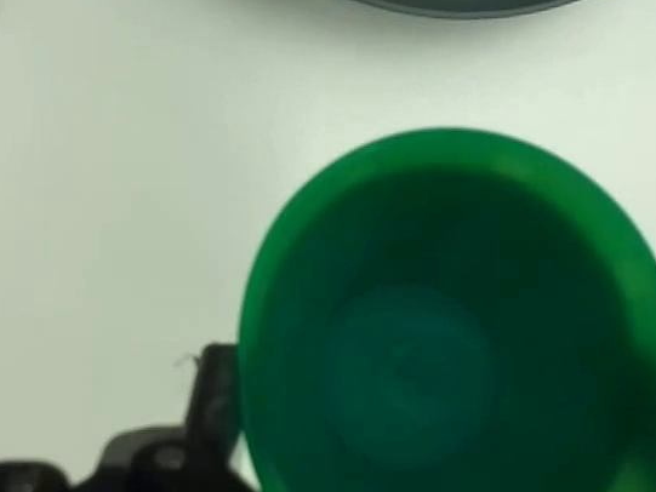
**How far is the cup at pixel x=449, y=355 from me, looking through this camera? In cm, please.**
18.8

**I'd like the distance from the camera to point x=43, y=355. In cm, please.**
32.5

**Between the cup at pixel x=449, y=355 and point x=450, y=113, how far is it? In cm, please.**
18.3

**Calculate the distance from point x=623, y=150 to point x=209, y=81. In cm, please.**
16.8

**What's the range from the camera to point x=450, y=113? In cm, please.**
35.3

